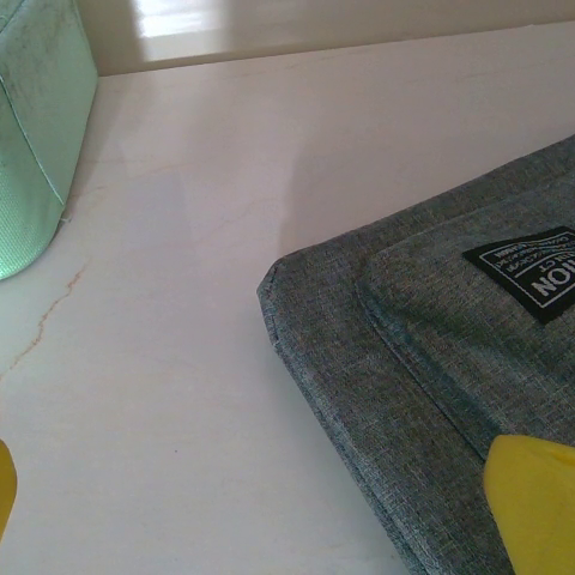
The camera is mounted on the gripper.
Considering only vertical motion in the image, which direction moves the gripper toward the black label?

up

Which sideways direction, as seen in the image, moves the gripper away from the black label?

left

